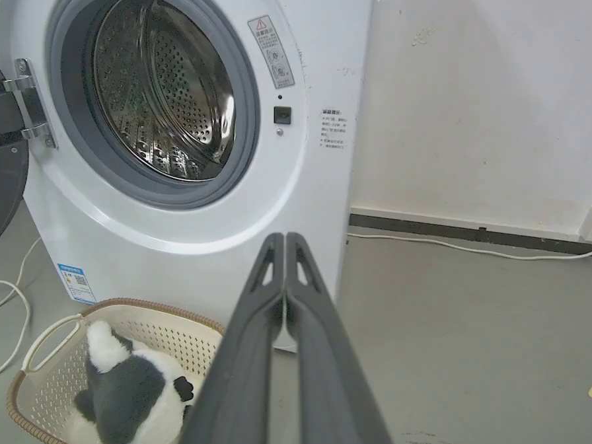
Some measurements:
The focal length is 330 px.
What's nearer the camera in this picture, the spot at pixel (115, 113) or the spot at pixel (67, 65)? Answer in a sentence.
Answer: Weighing the spot at pixel (115, 113) against the spot at pixel (67, 65) for camera distance, the nearer is the spot at pixel (67, 65).
farther from camera: the spot at pixel (253, 105) than the spot at pixel (213, 205)? (Y/N)
Answer: N
Please report the distance between the lens and the spot at pixel (491, 71). [centimetres] No need to be exact. Answer in a sentence.
Answer: By my estimate, the spot at pixel (491, 71) is 78 cm from the camera.
How far into the scene is the spot at pixel (81, 426), counting from the camera (centimetres)? No need to be exact. Answer in a sentence.
Answer: The depth of the spot at pixel (81, 426) is 52 cm.
Guess how far the spot at pixel (436, 157) is from the lens. [centimetres] No need to be exact. Answer in a sentence.
Answer: The spot at pixel (436, 157) has a depth from the camera of 91 cm.
Length of the straight line joining the spot at pixel (67, 65) and the spot at pixel (491, 71) (centimetres)? No need to be exact. Answer in a sentence.
Answer: Between the spot at pixel (67, 65) and the spot at pixel (491, 71), the distance is 88 cm.
